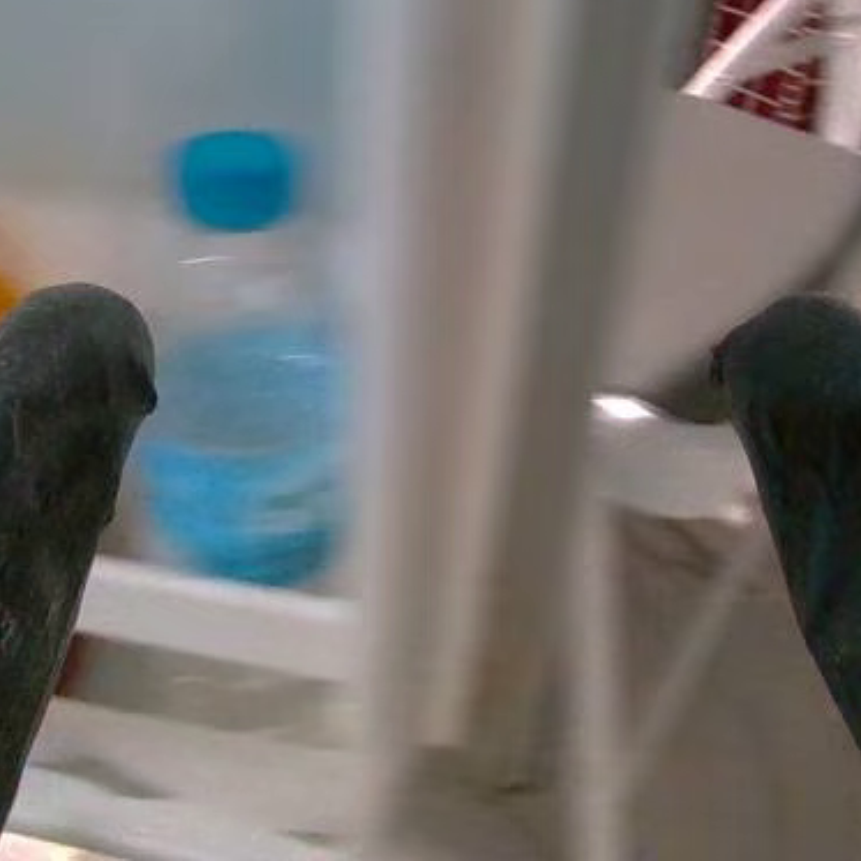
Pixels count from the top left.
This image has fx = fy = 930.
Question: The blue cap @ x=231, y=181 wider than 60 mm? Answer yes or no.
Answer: no

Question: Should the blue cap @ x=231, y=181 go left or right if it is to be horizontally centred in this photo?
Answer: right

